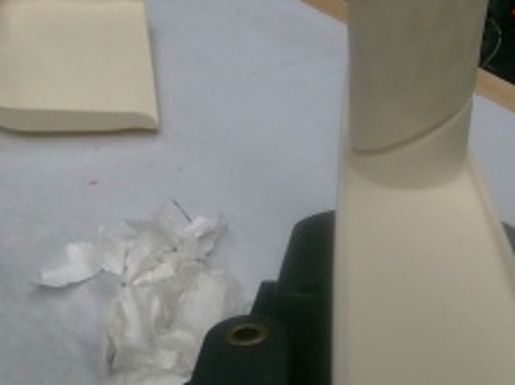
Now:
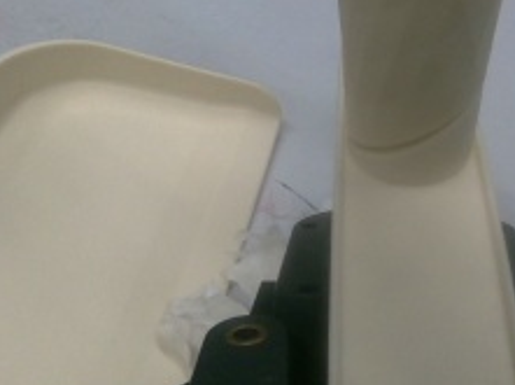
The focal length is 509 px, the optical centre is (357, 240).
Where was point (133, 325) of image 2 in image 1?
[29, 268]
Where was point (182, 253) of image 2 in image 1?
[82, 230]
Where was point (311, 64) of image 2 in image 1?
[231, 127]
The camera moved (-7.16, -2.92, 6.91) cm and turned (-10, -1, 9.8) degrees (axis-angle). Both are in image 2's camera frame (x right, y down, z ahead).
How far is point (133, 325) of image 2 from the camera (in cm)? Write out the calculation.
Same point in image 1: (29, 268)
Lens distortion: small
Corrected for the turn = (29, 268) rotated by (10, 1, -9.8) degrees = (44, 234)
Shift in y = 234 - 325 = -91 px
Pixels from centre = 234 - 240 = -6 px
Depth = (focal length * move down - pixels from centre * move ahead) / shift = (509 * (-2.92) - (-6) * 6.91) / (-91) = (-1486.28 - (-41.46)) / (-91) = -1444.82 / (-91) = 15.9 cm
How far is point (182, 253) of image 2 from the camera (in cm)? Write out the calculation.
Same point in image 1: (82, 230)
Lens distortion: small
Corrected for the turn = (82, 230) rotated by (10, 1, -9.8) degrees = (85, 188)
Shift in x = 85 - 182 = -97 px
Pixels from centre = 85 - 357 = -272 px
Depth = (focal length * move right - pixels from centre * move ahead) / shift = (509 * (-7.16) - (-272) * 6.91) / (-97) = (-3644.44 - (-1879.52)) / (-97) = -1764.92 / (-97) = 18.2 cm
